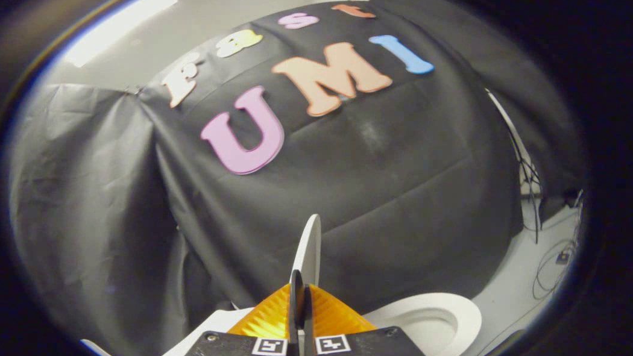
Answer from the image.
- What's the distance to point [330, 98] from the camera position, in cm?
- 58.9 centimeters
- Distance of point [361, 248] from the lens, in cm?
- 51.9 centimeters
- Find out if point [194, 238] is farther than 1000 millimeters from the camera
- no
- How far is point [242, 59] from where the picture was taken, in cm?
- 67.3 centimeters
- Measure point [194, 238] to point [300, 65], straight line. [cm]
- 84.2 centimeters
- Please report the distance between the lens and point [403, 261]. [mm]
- 488 millimeters
